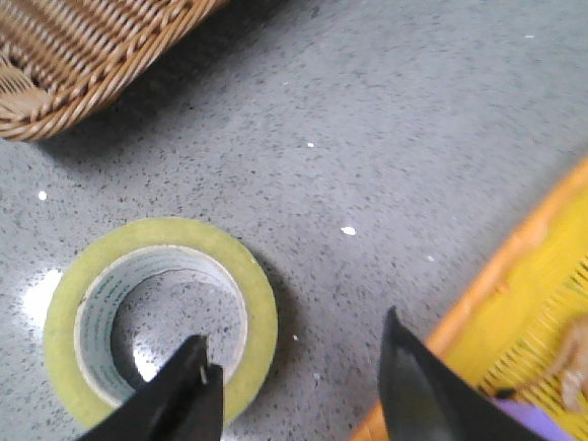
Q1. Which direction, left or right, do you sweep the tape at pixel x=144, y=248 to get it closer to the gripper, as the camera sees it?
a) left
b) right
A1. b

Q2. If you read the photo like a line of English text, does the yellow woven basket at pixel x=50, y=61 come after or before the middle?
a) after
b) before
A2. b

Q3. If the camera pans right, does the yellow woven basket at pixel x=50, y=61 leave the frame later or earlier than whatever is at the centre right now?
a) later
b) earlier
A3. b

